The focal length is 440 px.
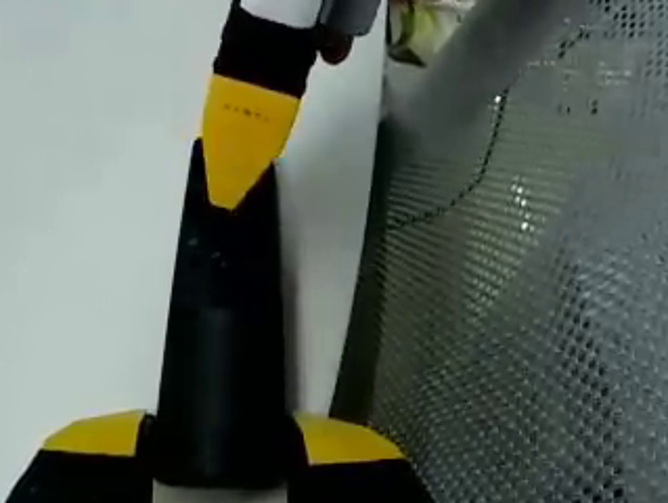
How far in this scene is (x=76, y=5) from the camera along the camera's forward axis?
1.032 feet

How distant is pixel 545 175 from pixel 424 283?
2.54 inches

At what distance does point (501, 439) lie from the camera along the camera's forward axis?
121 mm

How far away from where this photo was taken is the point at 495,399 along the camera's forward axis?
5.13 inches

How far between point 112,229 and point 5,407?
8.7cm

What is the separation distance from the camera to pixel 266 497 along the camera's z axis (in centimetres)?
11.8

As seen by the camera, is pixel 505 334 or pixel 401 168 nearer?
pixel 505 334

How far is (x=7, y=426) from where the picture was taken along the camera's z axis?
0.357 ft

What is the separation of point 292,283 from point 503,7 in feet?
0.495

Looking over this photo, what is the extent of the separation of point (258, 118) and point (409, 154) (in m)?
0.110

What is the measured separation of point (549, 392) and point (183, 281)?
11.9 cm

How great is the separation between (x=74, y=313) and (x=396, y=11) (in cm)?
96.2

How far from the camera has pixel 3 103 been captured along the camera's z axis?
20.9cm

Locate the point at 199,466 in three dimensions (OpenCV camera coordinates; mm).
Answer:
(-32, 59, 106)

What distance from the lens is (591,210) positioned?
12.1cm

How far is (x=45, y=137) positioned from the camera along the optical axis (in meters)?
0.195

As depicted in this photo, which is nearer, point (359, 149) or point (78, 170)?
point (78, 170)

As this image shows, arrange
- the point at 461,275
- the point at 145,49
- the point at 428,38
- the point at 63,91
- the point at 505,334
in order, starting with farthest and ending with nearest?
the point at 428,38, the point at 145,49, the point at 63,91, the point at 461,275, the point at 505,334

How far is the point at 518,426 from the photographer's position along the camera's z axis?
0.118m

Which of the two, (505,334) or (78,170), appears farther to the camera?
(78,170)

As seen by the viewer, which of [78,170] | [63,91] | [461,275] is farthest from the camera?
[63,91]

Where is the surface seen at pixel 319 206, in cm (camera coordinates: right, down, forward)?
(-0.6, -2.0, 19.5)

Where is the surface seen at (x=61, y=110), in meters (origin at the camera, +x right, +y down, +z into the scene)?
(-0.156, -0.081, 0.212)
